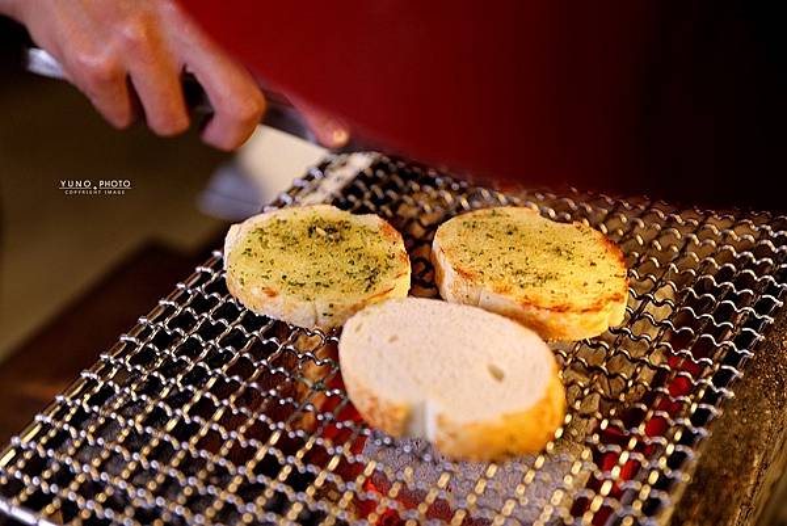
Give me a length estimate for the plain white bread slice at pixel x=451, y=377. [cm] 8.6 centimeters
Need the toasted bread with herb topping at pixel x=531, y=270's length. [cm] 8.2 centimeters
What's the z-distance of the plain white bread slice at pixel x=451, y=377 from the camera, in cm? 54.6 centimeters
What's the camera depth reading for the toasted bread with herb topping at pixel x=531, y=270, in cm? 61.1 centimeters
